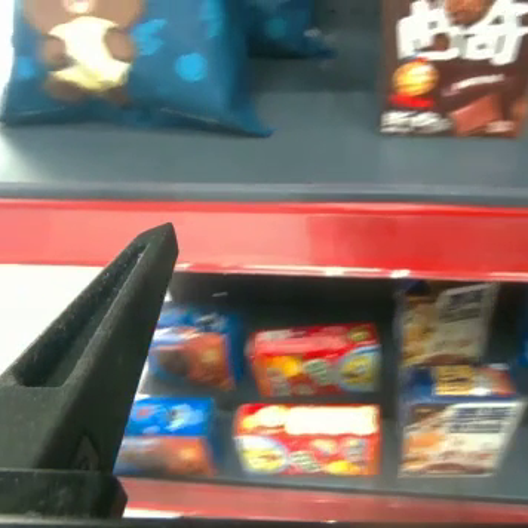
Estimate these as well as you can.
The object referred to as the orange cake box near x=298, y=439 is roughly 16cm long.
Measured from the camera, the orange cake box near x=298, y=439 is 53cm away.
